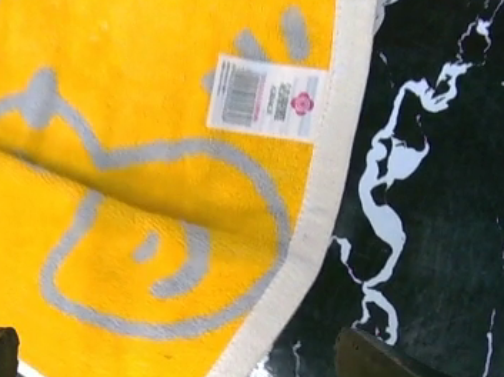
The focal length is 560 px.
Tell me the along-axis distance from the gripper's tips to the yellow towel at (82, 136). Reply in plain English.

In the pointing direction, the distance still to close between the jaws and the yellow towel at (82, 136) is 13.0 cm.

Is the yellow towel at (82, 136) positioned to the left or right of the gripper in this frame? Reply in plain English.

With the gripper as reference, the yellow towel at (82, 136) sits to the left.

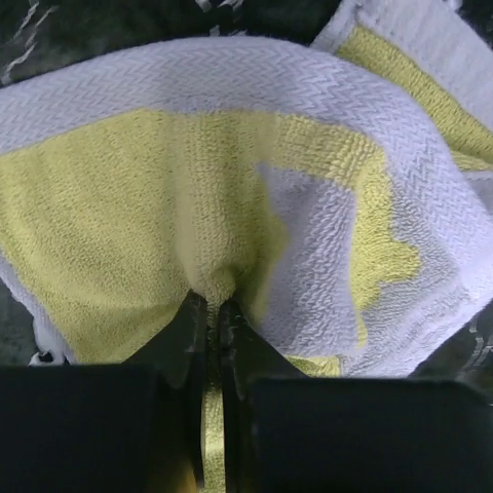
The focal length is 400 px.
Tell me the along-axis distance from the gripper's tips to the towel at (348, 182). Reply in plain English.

In the pointing direction, the distance still to close between the jaws and the towel at (348, 182) is 0.5 cm.

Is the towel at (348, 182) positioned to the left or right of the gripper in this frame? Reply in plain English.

With the gripper as reference, the towel at (348, 182) sits to the right.

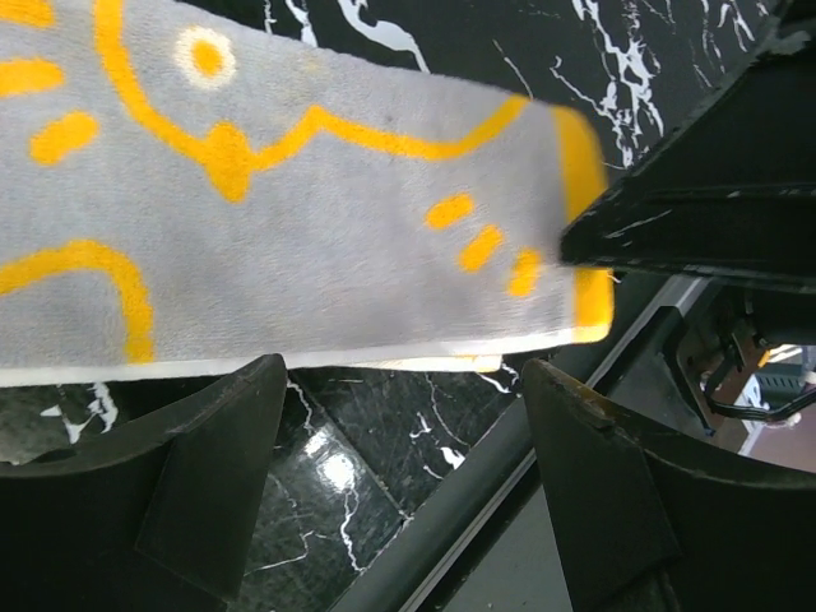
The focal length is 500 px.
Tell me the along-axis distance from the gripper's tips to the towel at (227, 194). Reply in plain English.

In the pointing direction, the distance still to close between the jaws and the towel at (227, 194) is 6.1 cm.

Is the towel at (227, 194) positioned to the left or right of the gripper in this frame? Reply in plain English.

With the gripper as reference, the towel at (227, 194) sits to the left.

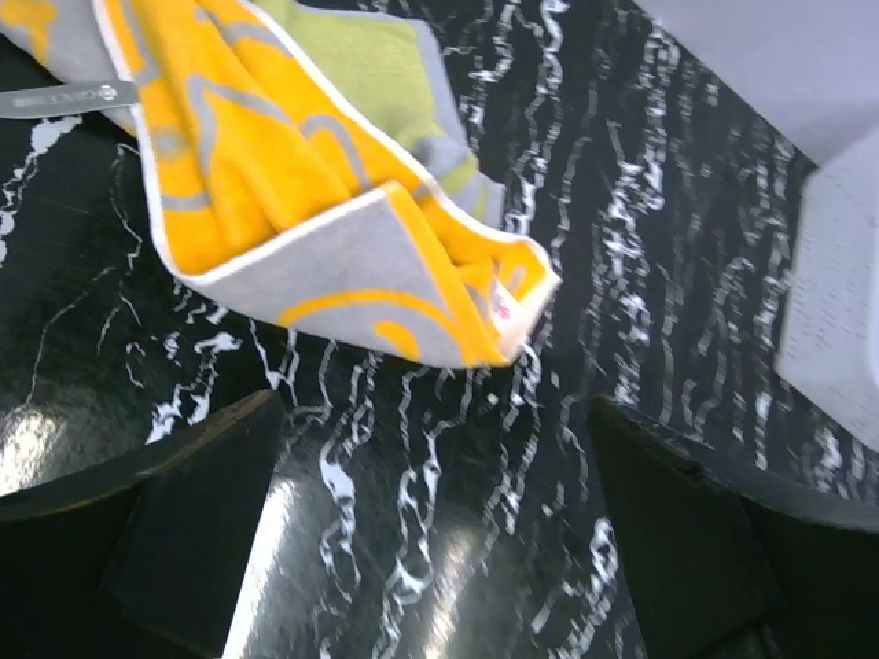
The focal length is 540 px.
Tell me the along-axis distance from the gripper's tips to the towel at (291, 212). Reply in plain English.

In the pointing direction, the distance still to close between the jaws and the towel at (291, 212) is 15.2 cm.

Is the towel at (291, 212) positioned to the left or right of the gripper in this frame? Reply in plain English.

With the gripper as reference, the towel at (291, 212) sits to the left.

